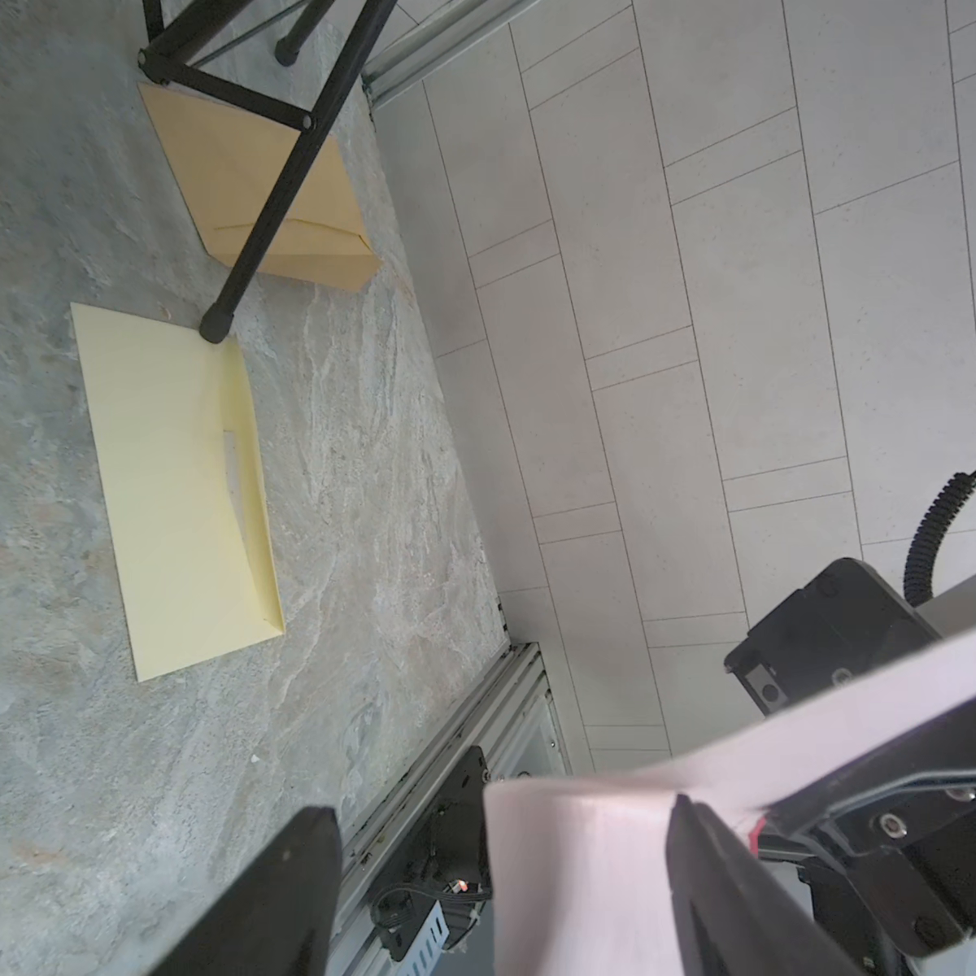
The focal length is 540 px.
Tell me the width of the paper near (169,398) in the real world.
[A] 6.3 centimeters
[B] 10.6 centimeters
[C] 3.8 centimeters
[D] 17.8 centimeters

B

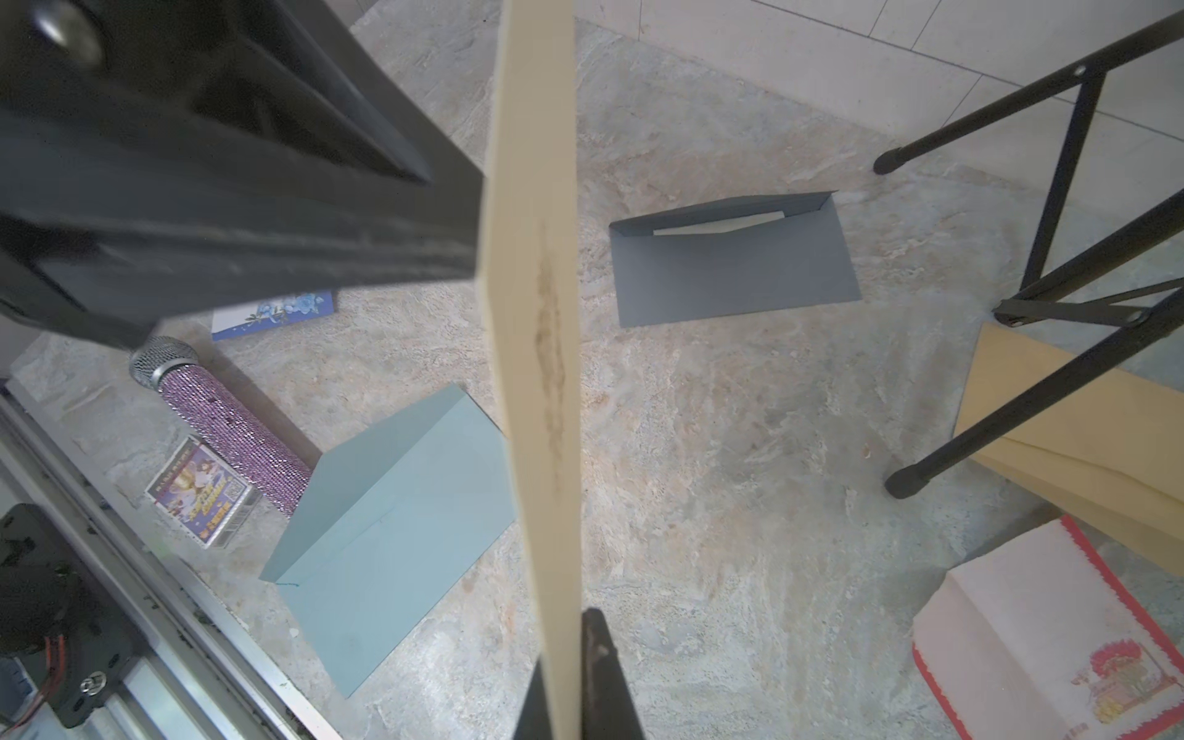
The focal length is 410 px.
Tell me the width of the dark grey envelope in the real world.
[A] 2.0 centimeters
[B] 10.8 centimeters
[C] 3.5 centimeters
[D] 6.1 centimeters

B

